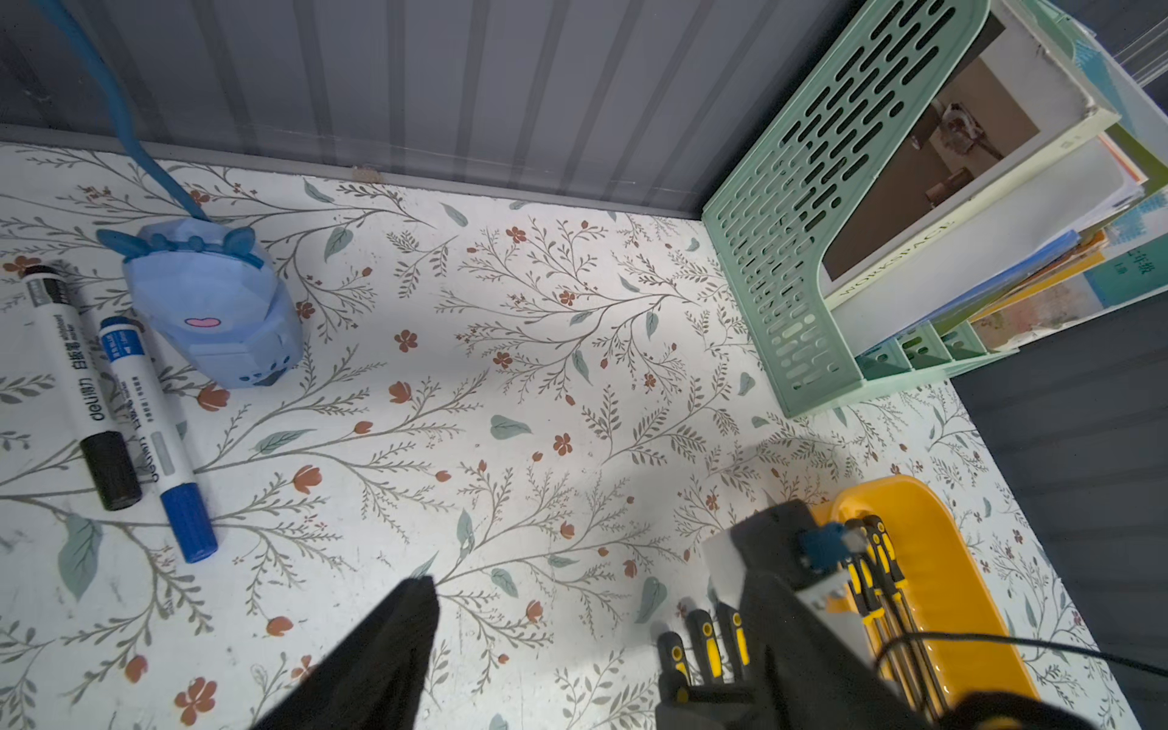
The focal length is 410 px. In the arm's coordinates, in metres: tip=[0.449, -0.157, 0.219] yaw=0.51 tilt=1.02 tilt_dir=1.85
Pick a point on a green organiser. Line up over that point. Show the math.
Green organiser: pixel (776, 214)
Where the gripper would land: (470, 604)
Offset right in the picture ~ 0.242 m
Offset up in the picture ~ 0.318 m
Picture right, in the arm's axes = (cos(yaw), sin(yaw)) = (cos(0.51), sin(0.51)) = (0.873, 0.488)
Picture up, in the arm's axes = (-sin(yaw), cos(yaw)) = (-0.488, 0.873)
Move = offset right * picture right + offset up * picture up = 0.242 * (0.873, 0.488) + 0.318 * (-0.488, 0.873) = (0.056, 0.396) m
New position = tip + move = (0.449, -0.157) + (0.056, 0.396) = (0.505, 0.239) m
Length of the move = sqrt(0.056**2 + 0.396**2) = 0.400 m
Lined up already (within 0.02 m)? 0.400 >= 0.02, so no
